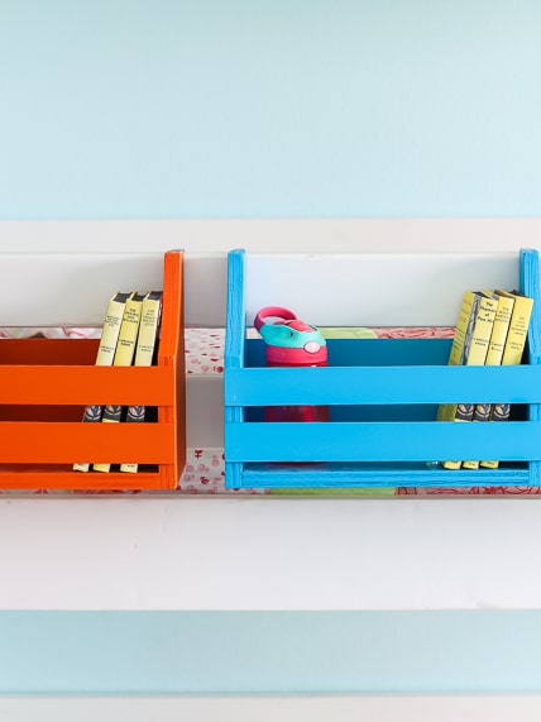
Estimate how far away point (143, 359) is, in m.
1.179
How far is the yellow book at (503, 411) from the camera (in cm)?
118.5
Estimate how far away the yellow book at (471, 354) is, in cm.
118.4
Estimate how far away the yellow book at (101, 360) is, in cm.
118.1
